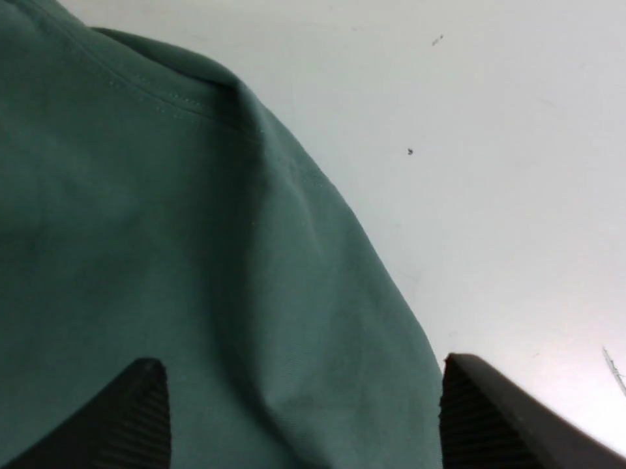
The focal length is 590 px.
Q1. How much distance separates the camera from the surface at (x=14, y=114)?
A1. The surface at (x=14, y=114) sits about 22.9 cm away.

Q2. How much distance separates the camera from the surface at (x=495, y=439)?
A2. The surface at (x=495, y=439) sits about 9.3 cm away.

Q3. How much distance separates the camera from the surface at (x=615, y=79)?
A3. The surface at (x=615, y=79) sits about 27.7 cm away.

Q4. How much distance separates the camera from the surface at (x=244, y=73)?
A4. The surface at (x=244, y=73) sits about 24.9 cm away.

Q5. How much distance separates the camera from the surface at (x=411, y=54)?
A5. The surface at (x=411, y=54) sits about 26.2 cm away.

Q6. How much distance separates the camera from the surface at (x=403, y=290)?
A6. The surface at (x=403, y=290) sits about 25.0 cm away.

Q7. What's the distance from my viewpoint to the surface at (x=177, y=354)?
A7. Looks like 22.9 cm.

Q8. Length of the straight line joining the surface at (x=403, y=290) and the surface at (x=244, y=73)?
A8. Best guess: 11.3 cm.

